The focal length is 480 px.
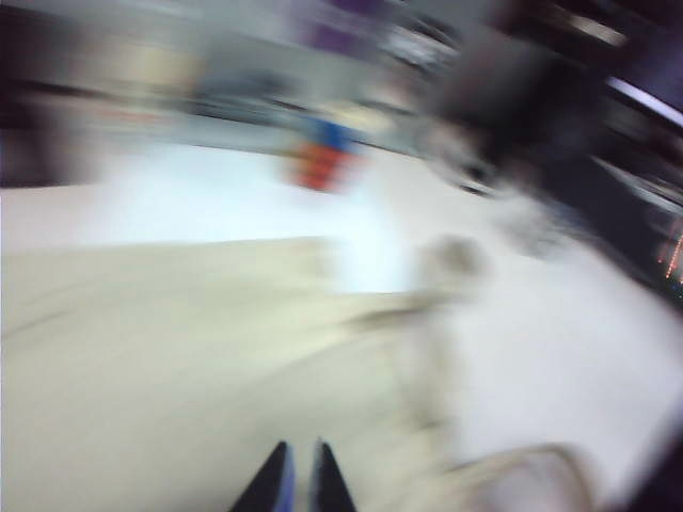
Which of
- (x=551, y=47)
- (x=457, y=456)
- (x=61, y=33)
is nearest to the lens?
(x=457, y=456)

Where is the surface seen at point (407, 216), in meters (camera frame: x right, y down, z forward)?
(0.070, -0.051, 0.599)

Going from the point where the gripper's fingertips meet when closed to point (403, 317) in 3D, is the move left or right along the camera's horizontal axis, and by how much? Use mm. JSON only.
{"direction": "right", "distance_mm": 60}

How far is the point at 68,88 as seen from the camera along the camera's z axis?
48.0cm

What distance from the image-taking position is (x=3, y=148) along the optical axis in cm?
41.2

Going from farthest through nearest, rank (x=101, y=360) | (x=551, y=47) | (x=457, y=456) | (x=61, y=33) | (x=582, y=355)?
(x=551, y=47)
(x=582, y=355)
(x=61, y=33)
(x=457, y=456)
(x=101, y=360)

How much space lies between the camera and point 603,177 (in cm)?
93.4

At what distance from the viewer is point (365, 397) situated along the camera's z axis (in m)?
0.36

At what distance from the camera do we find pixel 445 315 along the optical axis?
1.613ft

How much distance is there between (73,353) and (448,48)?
23.57 inches

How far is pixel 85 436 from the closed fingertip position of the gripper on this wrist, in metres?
0.22

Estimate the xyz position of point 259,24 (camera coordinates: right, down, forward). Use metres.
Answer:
(-0.102, -0.263, 0.549)

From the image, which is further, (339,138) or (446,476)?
(339,138)

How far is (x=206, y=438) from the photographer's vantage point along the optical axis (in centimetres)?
29.0

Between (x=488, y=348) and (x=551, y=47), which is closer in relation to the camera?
(x=488, y=348)

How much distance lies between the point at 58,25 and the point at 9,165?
0.14 m

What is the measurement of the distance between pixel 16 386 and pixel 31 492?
6.3cm

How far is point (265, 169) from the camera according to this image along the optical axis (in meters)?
0.54

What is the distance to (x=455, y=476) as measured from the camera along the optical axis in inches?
13.55

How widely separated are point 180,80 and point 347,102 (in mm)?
240

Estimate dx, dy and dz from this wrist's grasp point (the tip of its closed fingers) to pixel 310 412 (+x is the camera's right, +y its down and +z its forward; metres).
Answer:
(-0.019, 0.069, 0.238)

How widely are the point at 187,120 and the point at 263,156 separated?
0.09 m

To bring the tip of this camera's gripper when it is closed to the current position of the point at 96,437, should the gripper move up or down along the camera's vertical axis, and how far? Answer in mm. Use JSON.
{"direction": "down", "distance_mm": 60}

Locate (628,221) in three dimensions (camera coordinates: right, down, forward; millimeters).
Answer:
(476, -62, 836)

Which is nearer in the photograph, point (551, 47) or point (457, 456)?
point (457, 456)

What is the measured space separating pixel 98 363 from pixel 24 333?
0.05 m

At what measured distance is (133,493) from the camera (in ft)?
0.83
